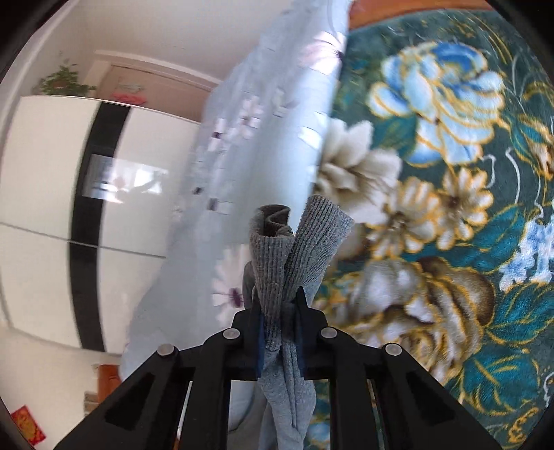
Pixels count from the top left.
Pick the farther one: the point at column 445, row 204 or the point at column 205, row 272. the point at column 205, row 272
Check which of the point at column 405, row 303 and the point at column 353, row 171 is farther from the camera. the point at column 353, row 171
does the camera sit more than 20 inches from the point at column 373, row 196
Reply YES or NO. NO
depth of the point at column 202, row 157 32.7 inches
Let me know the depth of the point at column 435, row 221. 6.6 inches
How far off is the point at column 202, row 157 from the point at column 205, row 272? 21.7 inches
